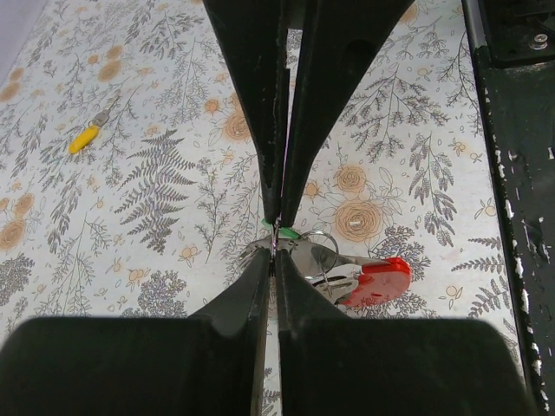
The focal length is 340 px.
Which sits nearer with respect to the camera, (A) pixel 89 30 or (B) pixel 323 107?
(B) pixel 323 107

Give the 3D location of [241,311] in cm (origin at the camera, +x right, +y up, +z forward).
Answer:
(-0.9, -2.4, 8.1)

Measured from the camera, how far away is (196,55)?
1.472 ft

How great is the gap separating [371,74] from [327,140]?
3.61 inches

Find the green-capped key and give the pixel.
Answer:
(289, 232)

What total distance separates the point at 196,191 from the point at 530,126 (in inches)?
12.23

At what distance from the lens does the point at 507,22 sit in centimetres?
32.1

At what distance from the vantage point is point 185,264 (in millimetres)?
320

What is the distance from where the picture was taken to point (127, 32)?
522 millimetres

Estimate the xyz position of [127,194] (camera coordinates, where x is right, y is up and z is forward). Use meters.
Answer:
(-0.171, 0.020, 0.378)

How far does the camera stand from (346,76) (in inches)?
3.41

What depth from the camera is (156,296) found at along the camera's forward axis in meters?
0.314

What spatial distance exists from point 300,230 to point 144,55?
0.369 meters

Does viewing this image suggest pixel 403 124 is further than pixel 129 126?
No

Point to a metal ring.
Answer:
(317, 248)

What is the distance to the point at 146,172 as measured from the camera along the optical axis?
384 millimetres

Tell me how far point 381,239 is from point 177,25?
0.434 meters

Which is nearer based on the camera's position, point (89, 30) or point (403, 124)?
point (403, 124)

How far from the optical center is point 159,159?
38.7 centimetres
